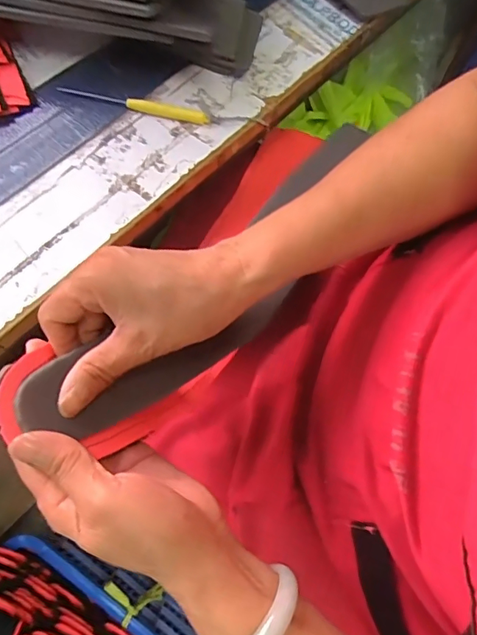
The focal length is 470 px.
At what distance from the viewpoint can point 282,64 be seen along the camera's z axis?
466 millimetres

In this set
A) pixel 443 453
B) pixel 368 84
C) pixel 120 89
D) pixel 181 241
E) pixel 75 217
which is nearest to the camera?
pixel 443 453

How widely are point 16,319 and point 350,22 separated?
1.445 ft

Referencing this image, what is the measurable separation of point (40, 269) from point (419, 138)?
300mm

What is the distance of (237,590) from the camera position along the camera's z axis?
0.246 metres

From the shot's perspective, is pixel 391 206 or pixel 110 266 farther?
pixel 391 206

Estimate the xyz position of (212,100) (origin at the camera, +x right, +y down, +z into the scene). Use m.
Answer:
(-0.025, -0.207, 0.445)

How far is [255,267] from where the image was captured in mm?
274

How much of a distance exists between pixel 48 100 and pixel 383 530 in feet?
1.475

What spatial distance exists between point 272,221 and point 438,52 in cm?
94.6

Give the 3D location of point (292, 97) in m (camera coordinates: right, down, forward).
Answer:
(0.054, -0.222, 0.473)

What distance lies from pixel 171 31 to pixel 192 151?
0.095 metres

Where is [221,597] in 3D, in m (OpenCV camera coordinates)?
(-0.009, 0.143, 0.239)

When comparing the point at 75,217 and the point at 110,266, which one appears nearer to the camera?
the point at 110,266

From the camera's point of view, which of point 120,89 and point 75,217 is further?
point 120,89

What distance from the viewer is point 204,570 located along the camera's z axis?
236 millimetres

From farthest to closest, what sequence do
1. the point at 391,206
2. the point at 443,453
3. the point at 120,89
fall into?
the point at 120,89, the point at 391,206, the point at 443,453

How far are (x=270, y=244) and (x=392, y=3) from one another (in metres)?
0.385

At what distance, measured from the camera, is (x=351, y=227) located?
0.957 ft

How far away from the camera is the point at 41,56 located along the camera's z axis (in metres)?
0.451

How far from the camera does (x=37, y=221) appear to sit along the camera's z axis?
394 millimetres

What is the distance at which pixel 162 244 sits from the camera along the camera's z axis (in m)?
0.620

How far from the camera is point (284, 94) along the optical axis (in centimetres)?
45.6
